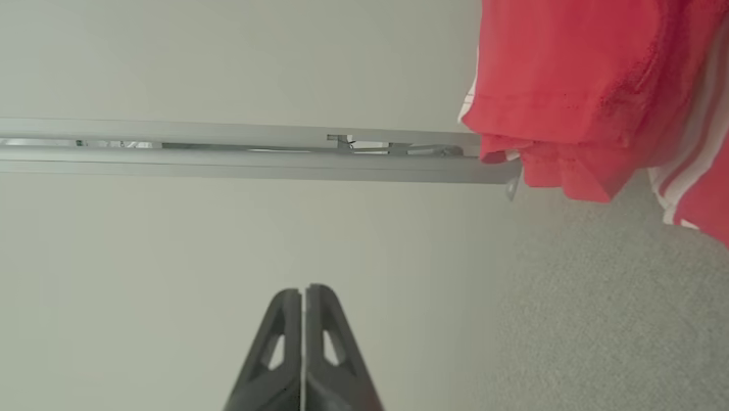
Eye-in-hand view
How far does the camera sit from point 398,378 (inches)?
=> The depth is 34.1 in.
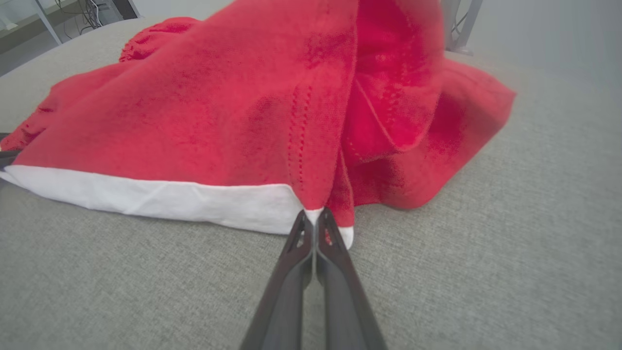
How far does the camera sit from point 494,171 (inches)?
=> The depth is 5.4 in.
